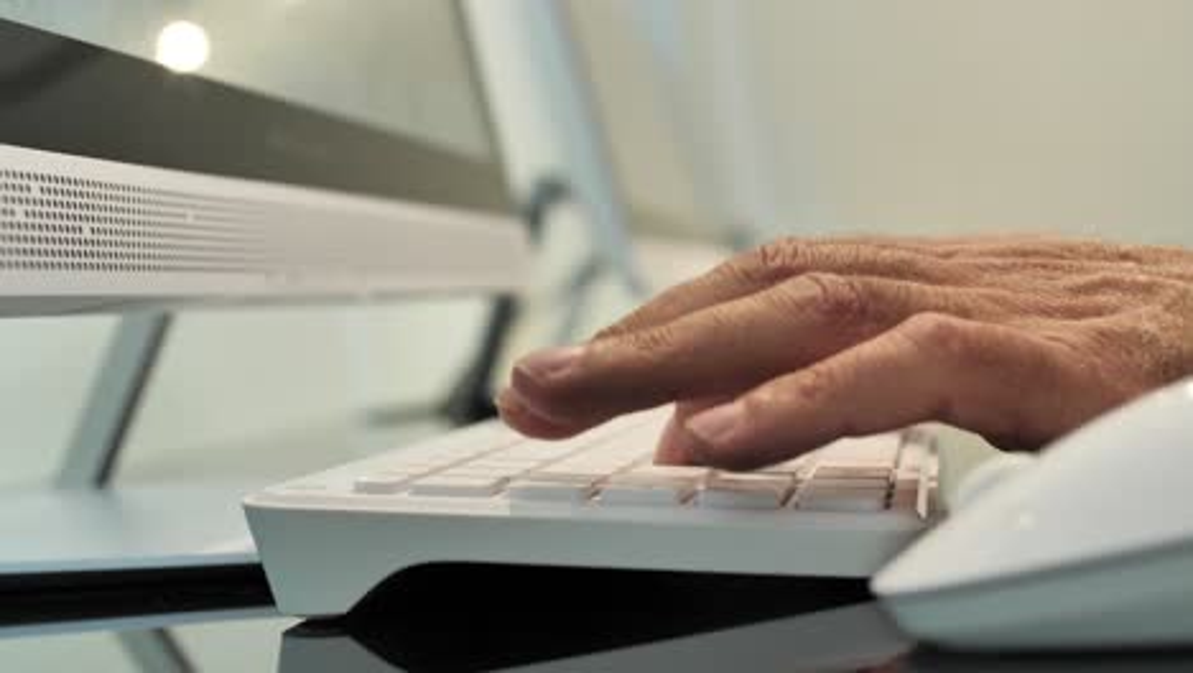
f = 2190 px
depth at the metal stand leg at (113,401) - 627 millimeters
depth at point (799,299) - 415 millimeters
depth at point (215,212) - 531 millimeters
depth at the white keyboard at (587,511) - 396 millimeters
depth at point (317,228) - 606 millimeters
